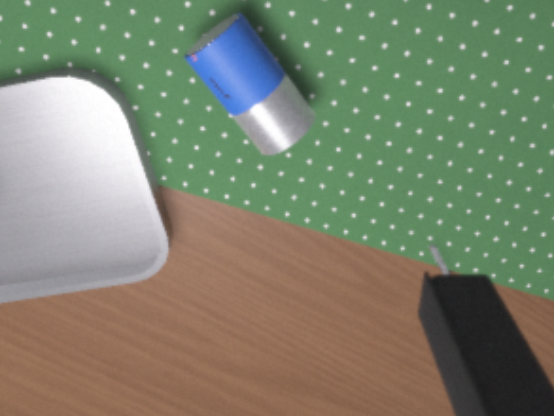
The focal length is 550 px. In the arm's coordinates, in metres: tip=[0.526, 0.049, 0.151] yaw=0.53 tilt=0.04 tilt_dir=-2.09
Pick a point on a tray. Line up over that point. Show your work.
Tray: at (29, 178)
Spot straight below the gripper: (227, 72)
Offset right in the image ≈ -0.114 m
Offset up in the image ≈ -0.074 m
Image right, in the arm's axes = (cos(yaw), sin(yaw)) = (cos(0.53), sin(0.53)) = (0.863, 0.506)
Image up, in the arm's axes = (-sin(yaw), cos(yaw)) = (-0.506, 0.863)
Move = offset right × image right + offset up × image up = -0.114 × (0.863, 0.506) + (-0.074) × (-0.506, 0.863) = (-0.061, -0.122) m
Goal = tip + move = (0.526, 0.049) + (-0.061, -0.122) = (0.465, -0.073) m
Length of the move = √((-0.061)² + (-0.122)²) = 0.136 m
Lined up before the move (within 0.02 m)? 0.136 ≥ 0.02, so no
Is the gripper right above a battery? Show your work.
Battery: at (252, 86)
Spot straight below the gripper: (227, 72)
Offset right in the image ≈ 0.010 m
Offset up in the image ≈ -0.006 m
Image right, in the arm's axes = (cos(yaw), sin(yaw)) = (cos(0.53), sin(0.53)) = (0.863, 0.506)
Image up, in the arm's axes = (-sin(yaw), cos(yaw)) = (-0.506, 0.863)
Move = offset right × image right + offset up × image up = 0.010 × (0.863, 0.506) + (-0.006) × (-0.506, 0.863) = (0.012, 0.000) m
Goal = tip + move = (0.526, 0.049) + (0.012, 0.000) = (0.538, 0.049) m
Length of the move = √(0.012² + 0.000²) = 0.012 m
Lined up (within 0.02 m)? 0.012 < 0.02, so yes
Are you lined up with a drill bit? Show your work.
Drill bit: at (439, 260)
Spot straight below the gripper: (227, 72)
Offset right in the image ≈ 0.119 m
Offset up in the image ≈ -0.123 m
Image right, in the arm's axes = (cos(yaw), sin(yaw)) = (cos(0.53), sin(0.53)) = (0.863, 0.506)
Image up, in the arm's axes = (-sin(yaw), cos(yaw)) = (-0.506, 0.863)
Move = offset right × image right + offset up × image up = 0.119 × (0.863, 0.506) + (-0.123) × (-0.506, 0.863) = (0.165, -0.046) m
Goal = tip + move = (0.526, 0.049) + (0.165, -0.046) = (0.691, 0.003) m
Length of the move = √(0.165² + (-0.046)²) = 0.171 m
Lined up (within 0.02 m)? 0.171 ≥ 0.02, so no
